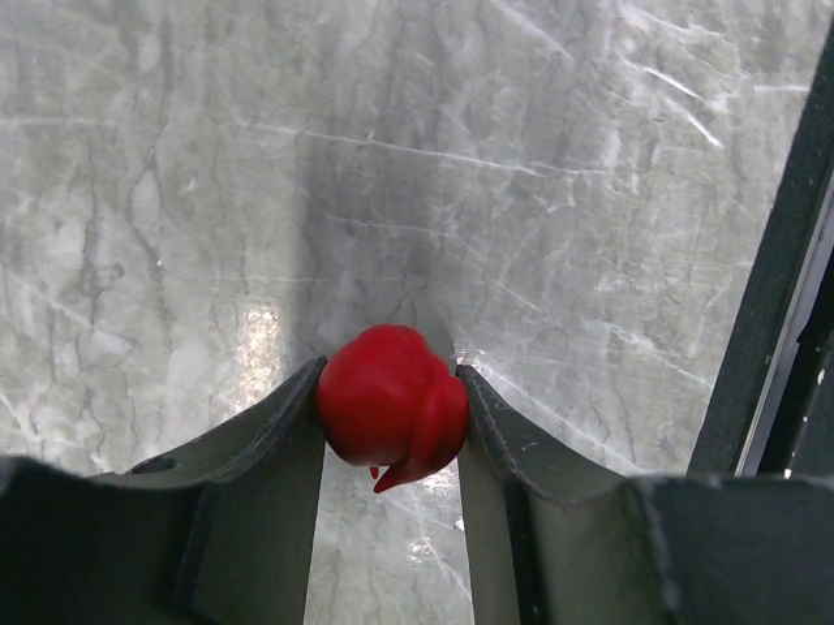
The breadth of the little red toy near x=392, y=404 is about 3.3 centimeters.
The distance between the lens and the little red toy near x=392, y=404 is 11.4 centimeters.
